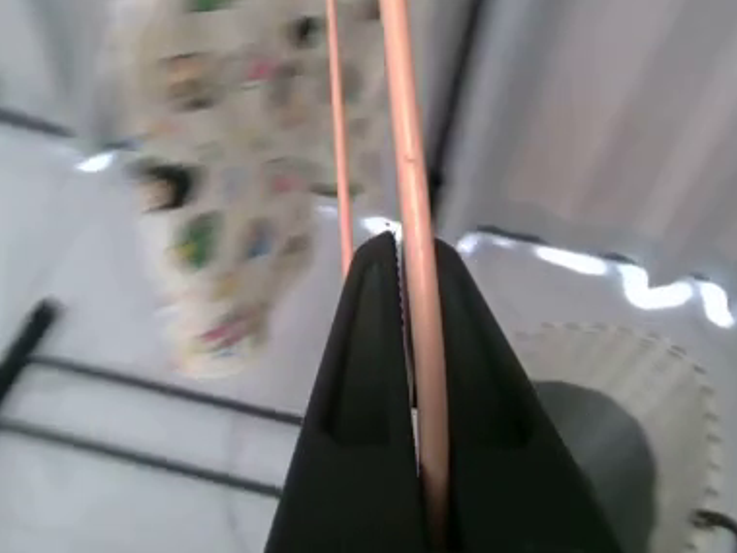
between the spot at 592,241 and the spot at 297,354 which is further from camera
the spot at 592,241
Checking: how far is the spot at 142,305 from my camera right now?
4.4 feet
What depth would a depth sensor at the camera report for the spot at 728,462?
4.1 feet
In this picture, how far from the camera is the spot at 452,14?
3.8 feet
What's the straight distance from the spot at 297,354 over to the spot at 142,305?
1.2 feet
